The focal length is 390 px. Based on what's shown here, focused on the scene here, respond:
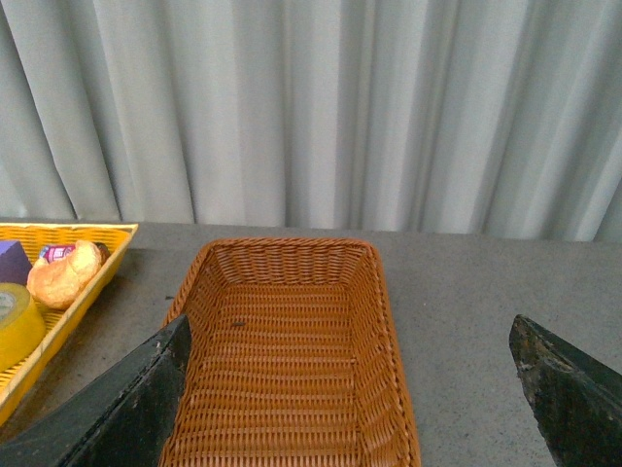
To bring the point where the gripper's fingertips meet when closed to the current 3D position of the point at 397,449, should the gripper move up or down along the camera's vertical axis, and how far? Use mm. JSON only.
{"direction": "down", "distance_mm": 143}

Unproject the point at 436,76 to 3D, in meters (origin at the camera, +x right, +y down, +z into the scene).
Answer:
(0.200, -0.259, 0.615)

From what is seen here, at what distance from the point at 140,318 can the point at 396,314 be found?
0.340 m

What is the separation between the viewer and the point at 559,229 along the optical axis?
0.722m

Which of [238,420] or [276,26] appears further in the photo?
[276,26]

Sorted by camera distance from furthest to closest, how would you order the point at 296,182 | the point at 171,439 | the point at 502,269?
the point at 296,182
the point at 502,269
the point at 171,439

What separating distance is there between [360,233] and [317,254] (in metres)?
0.199

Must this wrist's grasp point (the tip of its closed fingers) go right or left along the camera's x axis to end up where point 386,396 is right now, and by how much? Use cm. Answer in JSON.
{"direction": "right", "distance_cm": 6.0}

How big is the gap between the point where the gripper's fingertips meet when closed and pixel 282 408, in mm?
321

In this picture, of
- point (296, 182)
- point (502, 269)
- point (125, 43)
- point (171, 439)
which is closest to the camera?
point (171, 439)

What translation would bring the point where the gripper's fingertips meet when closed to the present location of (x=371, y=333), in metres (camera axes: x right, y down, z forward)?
(0.058, 0.082, 0.325)

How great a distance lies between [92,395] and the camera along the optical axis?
6.8 centimetres

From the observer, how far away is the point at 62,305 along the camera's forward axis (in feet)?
1.664

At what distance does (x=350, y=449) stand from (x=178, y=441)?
15.7 cm

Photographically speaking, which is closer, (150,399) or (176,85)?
(150,399)

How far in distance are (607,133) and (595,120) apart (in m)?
0.029

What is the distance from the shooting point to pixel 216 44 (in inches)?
22.18

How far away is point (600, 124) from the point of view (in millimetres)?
615

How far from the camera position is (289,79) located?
2.026 ft

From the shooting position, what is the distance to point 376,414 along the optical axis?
1.148 ft

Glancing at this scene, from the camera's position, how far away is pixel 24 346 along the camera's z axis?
1.465 feet

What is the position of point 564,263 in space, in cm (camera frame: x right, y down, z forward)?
(41.7, 4.1, 63.3)

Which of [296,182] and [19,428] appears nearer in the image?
[19,428]

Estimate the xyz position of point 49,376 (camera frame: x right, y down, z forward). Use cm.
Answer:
(-29.4, 15.4, 43.0)

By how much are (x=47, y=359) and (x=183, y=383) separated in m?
0.417

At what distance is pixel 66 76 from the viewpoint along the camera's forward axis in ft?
1.935

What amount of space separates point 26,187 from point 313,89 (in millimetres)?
551
